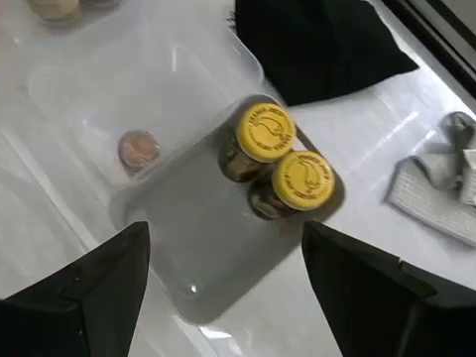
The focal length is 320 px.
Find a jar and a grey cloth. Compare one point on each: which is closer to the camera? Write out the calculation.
Jar: pixel (291, 191), depth ≈ 26.1 cm
Grey cloth: pixel (438, 178), depth ≈ 40.1 cm
Compare the depths: 26.1 < 40.1
Closer: jar
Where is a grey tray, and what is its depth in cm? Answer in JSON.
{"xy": [218, 247], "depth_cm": 35.3}
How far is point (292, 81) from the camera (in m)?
0.397
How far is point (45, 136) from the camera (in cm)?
36.1
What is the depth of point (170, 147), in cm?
37.5
